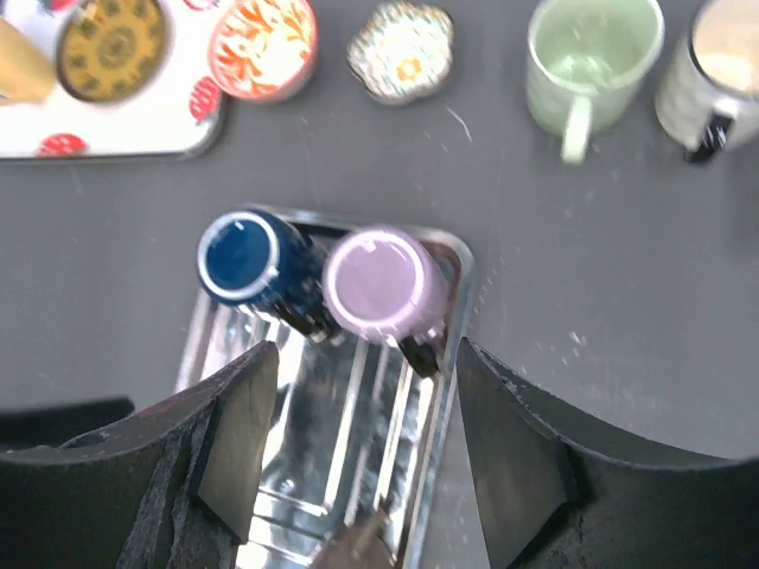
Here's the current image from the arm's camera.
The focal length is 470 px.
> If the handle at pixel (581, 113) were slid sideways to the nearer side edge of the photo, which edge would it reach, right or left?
Right
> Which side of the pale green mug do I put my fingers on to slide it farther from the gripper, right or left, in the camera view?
Left
